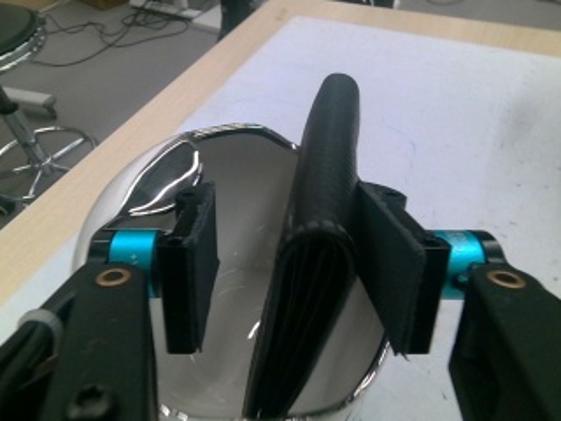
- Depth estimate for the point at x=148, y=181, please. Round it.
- 13 cm
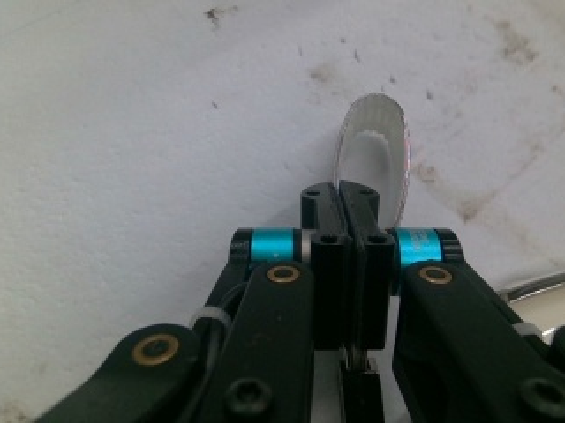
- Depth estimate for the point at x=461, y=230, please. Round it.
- 11 cm
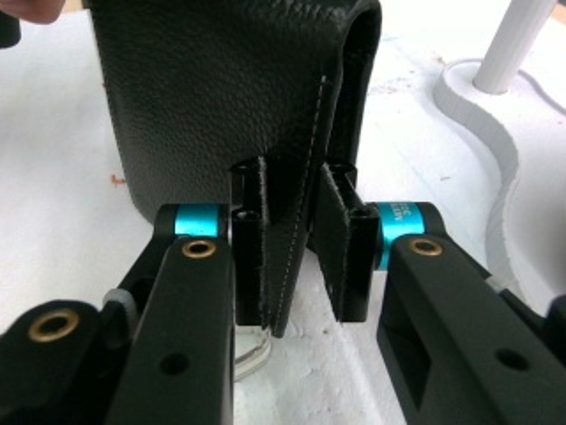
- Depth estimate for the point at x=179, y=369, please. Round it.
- 5 cm
